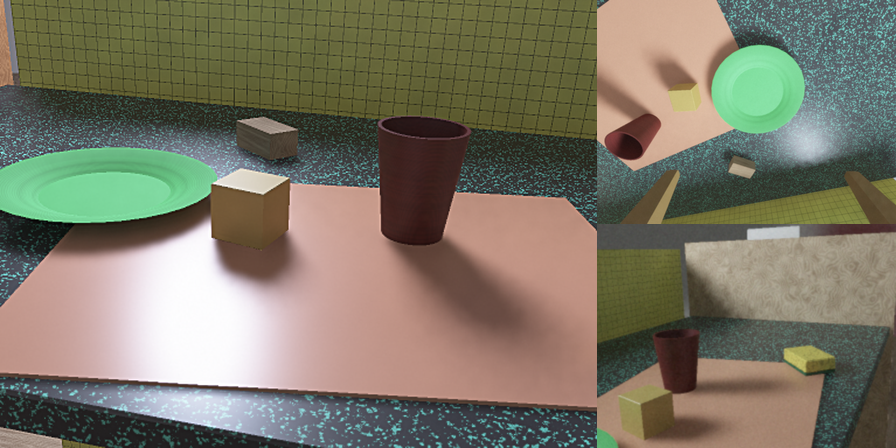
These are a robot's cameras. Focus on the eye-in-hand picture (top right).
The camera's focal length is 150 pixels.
1. whats the distance gripper tips -> the block @ (684, 97)
(in cm) Roughly is fine.
26
2. Going 11 cm along the direction the fingers point: short of the cup @ (628, 143) still? (Y/N)
Y
3. Give the lateral move that would center the gripper on the cup @ (628, 143). (in cm) Roughly is fine.
28 to the left
